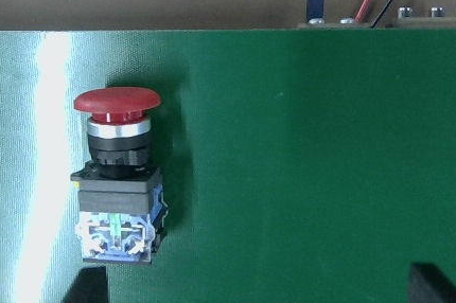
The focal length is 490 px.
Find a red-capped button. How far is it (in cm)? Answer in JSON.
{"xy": [118, 104], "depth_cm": 22.3}
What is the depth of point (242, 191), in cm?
24.5
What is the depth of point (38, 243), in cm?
26.0
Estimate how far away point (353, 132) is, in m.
0.24
